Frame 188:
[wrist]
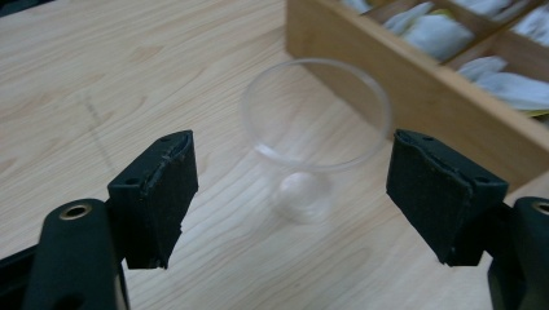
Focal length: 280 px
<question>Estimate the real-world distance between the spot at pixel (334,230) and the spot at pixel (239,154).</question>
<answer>9.5 centimeters</answer>
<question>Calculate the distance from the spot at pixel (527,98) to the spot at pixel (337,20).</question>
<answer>13.6 centimeters</answer>
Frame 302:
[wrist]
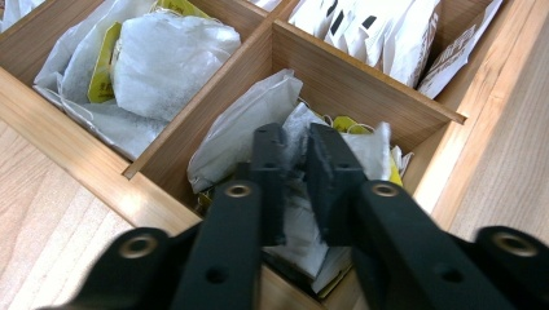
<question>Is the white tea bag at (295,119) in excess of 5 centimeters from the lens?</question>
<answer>yes</answer>
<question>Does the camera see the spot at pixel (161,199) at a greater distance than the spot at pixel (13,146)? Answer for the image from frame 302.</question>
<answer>no</answer>
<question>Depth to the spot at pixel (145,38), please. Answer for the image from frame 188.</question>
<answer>32.0 centimeters</answer>
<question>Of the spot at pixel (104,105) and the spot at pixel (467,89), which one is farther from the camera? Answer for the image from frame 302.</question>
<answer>the spot at pixel (104,105)</answer>
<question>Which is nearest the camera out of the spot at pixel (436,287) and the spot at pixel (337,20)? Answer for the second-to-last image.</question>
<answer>the spot at pixel (436,287)</answer>
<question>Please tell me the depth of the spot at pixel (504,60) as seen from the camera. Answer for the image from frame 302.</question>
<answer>9.3 centimeters</answer>
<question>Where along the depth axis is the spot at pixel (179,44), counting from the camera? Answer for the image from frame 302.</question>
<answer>10.2 centimeters</answer>
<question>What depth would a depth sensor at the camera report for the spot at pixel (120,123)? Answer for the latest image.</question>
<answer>10.8 centimeters</answer>
